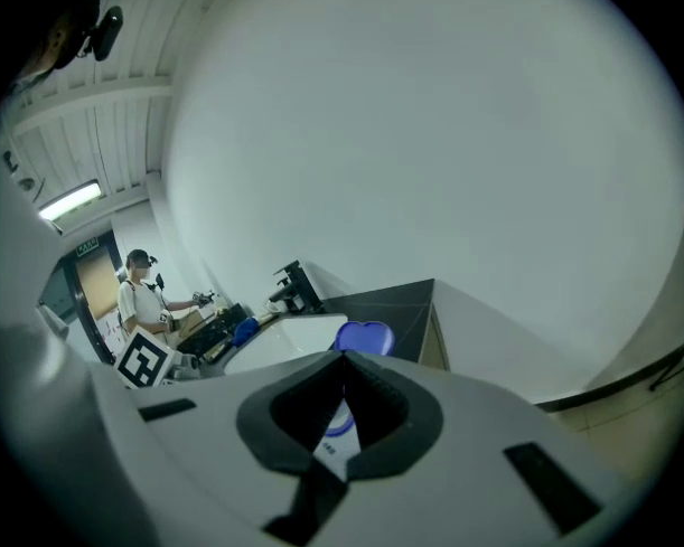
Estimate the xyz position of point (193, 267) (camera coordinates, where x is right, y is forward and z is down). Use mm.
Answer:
(-1786, 1657, -59)

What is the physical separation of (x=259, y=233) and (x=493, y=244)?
2.553 feet

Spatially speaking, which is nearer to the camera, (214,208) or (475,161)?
(475,161)

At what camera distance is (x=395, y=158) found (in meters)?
0.31

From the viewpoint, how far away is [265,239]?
65.9 cm

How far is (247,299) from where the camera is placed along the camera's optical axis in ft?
3.33

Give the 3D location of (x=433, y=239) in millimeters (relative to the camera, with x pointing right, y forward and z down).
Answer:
(208, 352, -76)

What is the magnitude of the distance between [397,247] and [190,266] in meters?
2.39

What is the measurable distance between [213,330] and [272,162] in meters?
1.09

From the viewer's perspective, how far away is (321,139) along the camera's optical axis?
36.7 centimetres

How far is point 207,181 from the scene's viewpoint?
2.457ft

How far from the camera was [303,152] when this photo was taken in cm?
40.8

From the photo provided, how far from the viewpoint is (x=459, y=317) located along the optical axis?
390 mm

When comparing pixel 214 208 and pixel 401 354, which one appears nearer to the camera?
pixel 401 354

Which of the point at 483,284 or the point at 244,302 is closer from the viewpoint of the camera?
the point at 483,284

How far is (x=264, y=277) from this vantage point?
0.79m

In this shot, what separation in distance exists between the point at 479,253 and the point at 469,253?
22mm

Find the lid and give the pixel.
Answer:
(363, 337)
